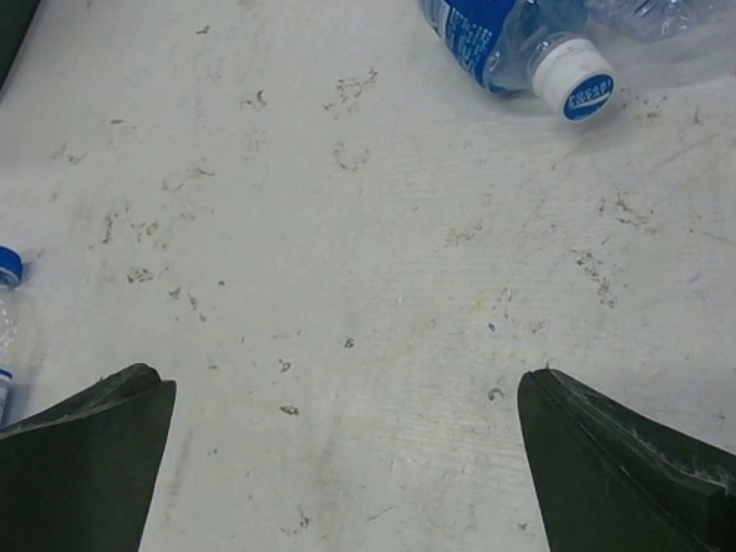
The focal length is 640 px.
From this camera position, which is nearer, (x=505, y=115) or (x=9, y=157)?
(x=505, y=115)

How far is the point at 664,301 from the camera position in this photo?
0.267 meters

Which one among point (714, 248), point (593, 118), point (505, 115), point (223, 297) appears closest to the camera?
point (714, 248)

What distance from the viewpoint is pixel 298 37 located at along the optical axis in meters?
0.422

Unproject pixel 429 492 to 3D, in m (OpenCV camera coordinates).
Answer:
(0.027, 0.094, 0.274)

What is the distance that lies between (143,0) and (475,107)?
32.0 centimetres

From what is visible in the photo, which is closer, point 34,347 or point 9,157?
point 34,347

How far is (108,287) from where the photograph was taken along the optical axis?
40.3 cm

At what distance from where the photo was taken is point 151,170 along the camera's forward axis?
0.430 m

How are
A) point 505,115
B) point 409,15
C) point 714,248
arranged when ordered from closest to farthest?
point 714,248
point 505,115
point 409,15

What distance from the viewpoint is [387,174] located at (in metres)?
0.350

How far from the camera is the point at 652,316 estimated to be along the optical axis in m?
0.267

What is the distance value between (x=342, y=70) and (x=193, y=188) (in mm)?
119

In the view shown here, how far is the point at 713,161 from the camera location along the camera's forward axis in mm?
282

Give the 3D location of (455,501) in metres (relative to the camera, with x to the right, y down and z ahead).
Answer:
(0.037, 0.096, 0.269)

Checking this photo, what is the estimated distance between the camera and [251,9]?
1.490 ft

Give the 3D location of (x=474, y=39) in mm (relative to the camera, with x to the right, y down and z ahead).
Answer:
(51, -113, 311)

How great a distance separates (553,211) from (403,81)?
0.125 meters

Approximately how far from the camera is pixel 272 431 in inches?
12.46

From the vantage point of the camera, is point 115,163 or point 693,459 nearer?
point 693,459

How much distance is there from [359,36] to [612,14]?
0.167 meters

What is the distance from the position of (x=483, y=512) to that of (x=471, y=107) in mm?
206

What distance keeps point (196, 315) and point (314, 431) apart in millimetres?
107
